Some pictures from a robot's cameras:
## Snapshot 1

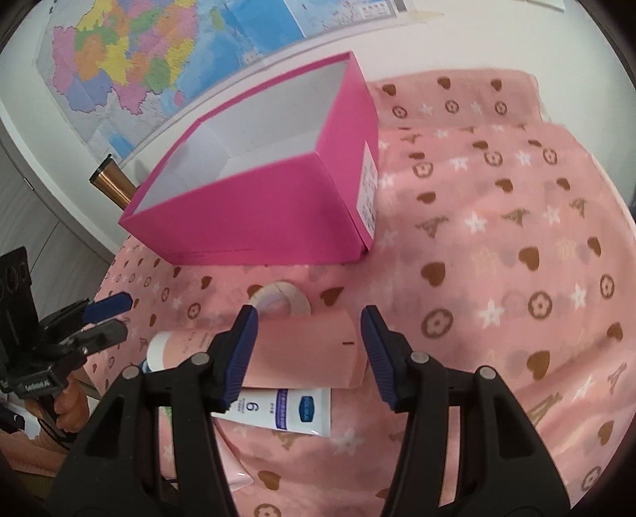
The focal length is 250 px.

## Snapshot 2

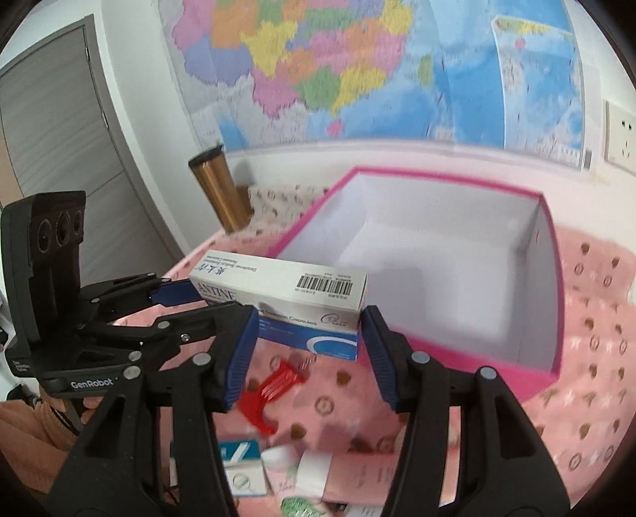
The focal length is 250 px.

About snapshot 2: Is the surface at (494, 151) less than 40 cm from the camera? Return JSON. {"value": true}
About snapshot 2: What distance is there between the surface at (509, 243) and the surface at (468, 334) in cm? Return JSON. {"value_cm": 16.1}
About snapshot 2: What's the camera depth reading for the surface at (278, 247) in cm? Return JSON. {"value_cm": 26.9}
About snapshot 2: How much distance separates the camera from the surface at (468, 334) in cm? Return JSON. {"value_cm": 21.7}
